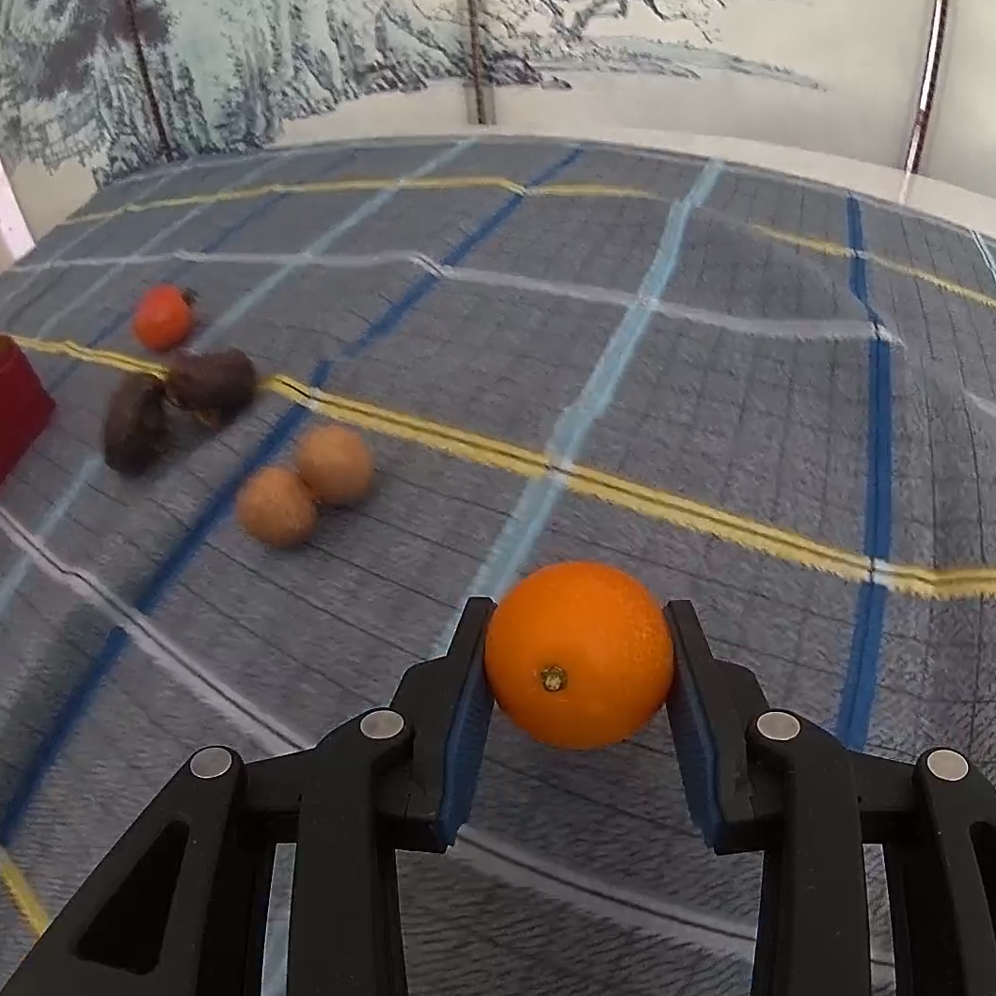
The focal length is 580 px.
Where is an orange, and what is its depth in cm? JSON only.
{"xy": [576, 642], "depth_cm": 9.1}
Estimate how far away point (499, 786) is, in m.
0.120
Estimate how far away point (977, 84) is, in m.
0.399
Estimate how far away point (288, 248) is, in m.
0.312
